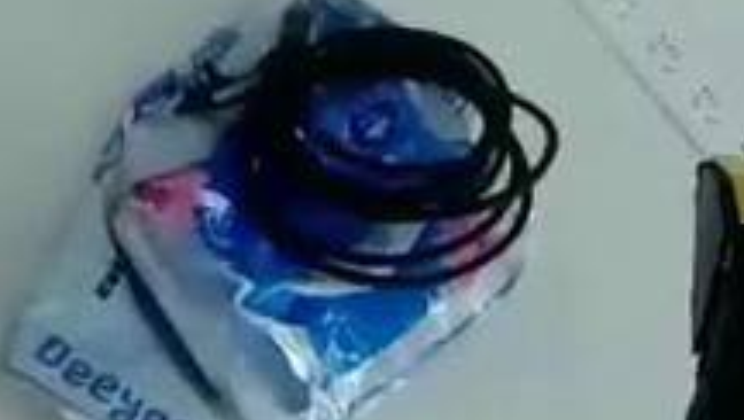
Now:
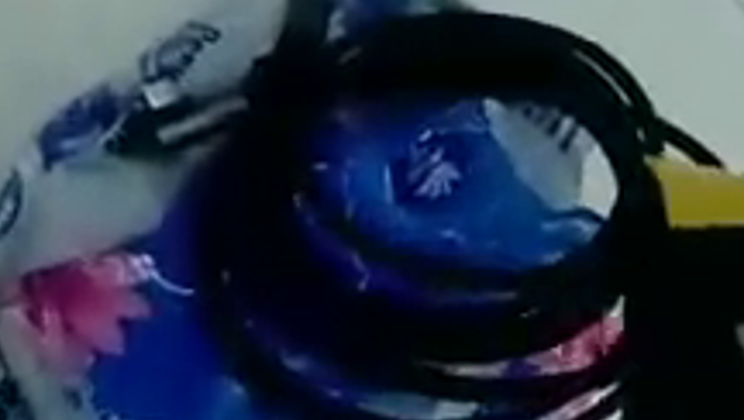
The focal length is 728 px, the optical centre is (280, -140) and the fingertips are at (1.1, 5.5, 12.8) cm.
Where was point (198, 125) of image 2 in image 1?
[232, 93]
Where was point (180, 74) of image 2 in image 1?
[218, 62]
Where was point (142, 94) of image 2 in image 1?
[196, 75]
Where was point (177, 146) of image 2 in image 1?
[220, 106]
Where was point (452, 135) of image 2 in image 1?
[386, 102]
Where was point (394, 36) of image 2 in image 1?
[348, 41]
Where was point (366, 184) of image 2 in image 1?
[333, 128]
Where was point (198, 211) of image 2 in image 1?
[235, 145]
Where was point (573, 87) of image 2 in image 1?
[461, 75]
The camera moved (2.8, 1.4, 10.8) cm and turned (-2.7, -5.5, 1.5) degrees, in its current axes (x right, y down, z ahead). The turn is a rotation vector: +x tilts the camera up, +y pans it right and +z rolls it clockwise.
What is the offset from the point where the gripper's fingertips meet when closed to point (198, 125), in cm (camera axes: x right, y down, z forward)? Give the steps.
In image 1: (232, 93)
Lens distortion: small
Corrected for the turn = (232, 93) rotated by (2.7, 5.5, -1.5) degrees = (308, 56)
Shift in x = 308 − 198 = 110 px
Pixels from centre = 308 − 280 = 28 px
Depth = (focal length × move right − pixels from centre × move ahead) ÷ shift = (728 × 2.8 − 28 × 10.8) ÷ 110 = (2038.4 − 302.4) ÷ 110 = 1736 ÷ 110 = 15.8 cm
Right of the camera ≈ -1.9 cm
Down from the camera ≈ 6.1 cm
Offset = (right, down, depth) − fingertips = (-1.9, 6.1, 15.8) − (1.1, 5.5, 12.8) = (-3.0, 0.6, 3.0) cm
If I closed now, would that point be between the fingertips? no
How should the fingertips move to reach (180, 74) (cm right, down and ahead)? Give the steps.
In image 1: (218, 62)
Lens distortion: small
Corrected for the turn = (218, 62) rotated by (2.7, 5.5, -1.5) degrees = (293, 26)
Shift in x = 293 − 180 = 113 px
Pixels from centre = 293 − 280 = 13 px
Depth = (focal length × move right − pixels from centre × move ahead) ÷ shift = (728 × 2.8 − 13 × 10.8) ÷ 113 = (2038.4 − 140.4) ÷ 113 = 1898 ÷ 113 = 16.8 cm
Right of the camera ≈ -2.4 cm
Down from the camera ≈ 5.1 cm
Offset = (right, down, depth) − fingertips = (-2.4, 5.1, 16.8) − (1.1, 5.5, 12.8) = (-3.5, -0.4, 4.0) cm
If I closed now, would that point be between the fingertips? no
